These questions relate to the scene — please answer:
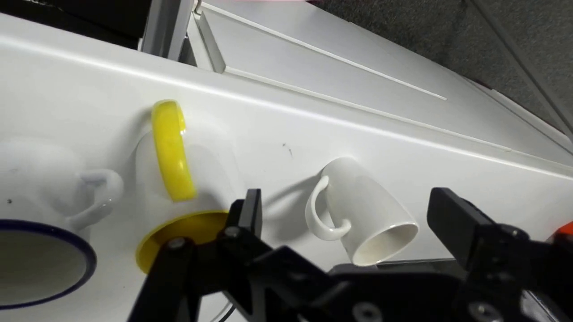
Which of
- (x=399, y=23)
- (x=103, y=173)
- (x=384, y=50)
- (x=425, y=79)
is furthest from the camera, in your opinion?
(x=399, y=23)

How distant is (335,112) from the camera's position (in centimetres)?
31.5

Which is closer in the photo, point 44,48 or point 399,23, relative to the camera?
point 44,48

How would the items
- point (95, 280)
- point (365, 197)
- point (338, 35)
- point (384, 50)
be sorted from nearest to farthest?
point (365, 197)
point (95, 280)
point (338, 35)
point (384, 50)

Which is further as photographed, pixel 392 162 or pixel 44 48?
pixel 392 162

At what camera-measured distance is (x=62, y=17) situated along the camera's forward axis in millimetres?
332

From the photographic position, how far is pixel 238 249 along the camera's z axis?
0.10 metres

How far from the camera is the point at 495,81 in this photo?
177.7 centimetres

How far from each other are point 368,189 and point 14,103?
28.3 cm

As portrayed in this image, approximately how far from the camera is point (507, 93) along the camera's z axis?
189.8 centimetres

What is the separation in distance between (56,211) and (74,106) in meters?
0.07

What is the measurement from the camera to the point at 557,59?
6.012 feet

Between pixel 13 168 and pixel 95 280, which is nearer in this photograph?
pixel 13 168

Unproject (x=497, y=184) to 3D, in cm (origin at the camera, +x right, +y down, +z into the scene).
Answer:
(37.6, 4.2, 53.5)

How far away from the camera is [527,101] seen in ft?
6.62

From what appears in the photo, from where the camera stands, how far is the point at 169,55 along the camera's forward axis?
33.3 cm

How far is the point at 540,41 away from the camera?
167.4 centimetres

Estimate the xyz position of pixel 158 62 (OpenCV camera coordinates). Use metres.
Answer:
(-0.092, -0.073, 0.229)

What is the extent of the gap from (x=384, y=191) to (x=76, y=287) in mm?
269

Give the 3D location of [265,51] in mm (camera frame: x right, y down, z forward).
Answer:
(-20, -137, 385)

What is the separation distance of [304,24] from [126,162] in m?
0.50

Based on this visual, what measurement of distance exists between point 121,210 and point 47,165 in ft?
0.30

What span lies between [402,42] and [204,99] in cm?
138.0
